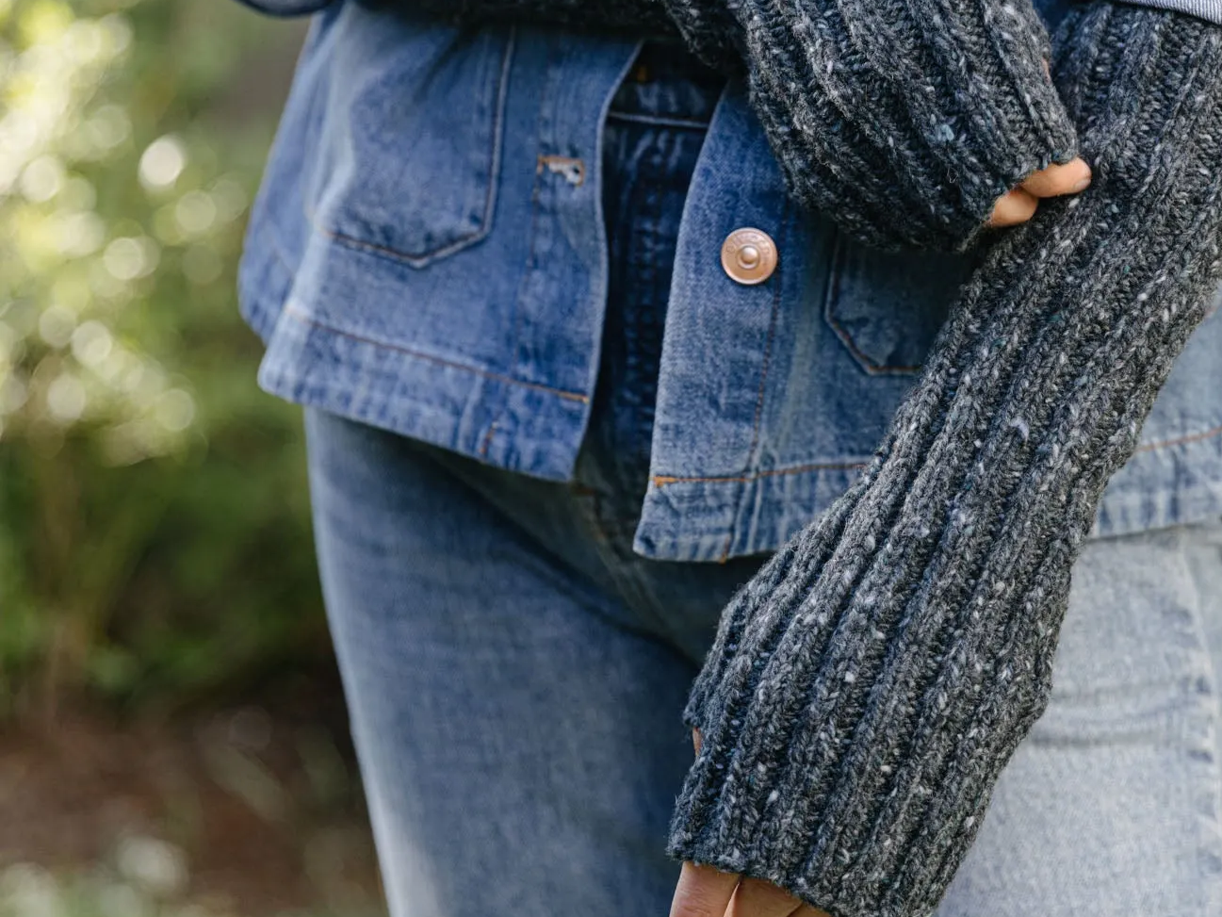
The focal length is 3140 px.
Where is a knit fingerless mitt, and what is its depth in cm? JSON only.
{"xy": [981, 494], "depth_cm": 95.3}
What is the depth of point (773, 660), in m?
0.946
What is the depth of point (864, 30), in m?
0.962
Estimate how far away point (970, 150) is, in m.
0.954
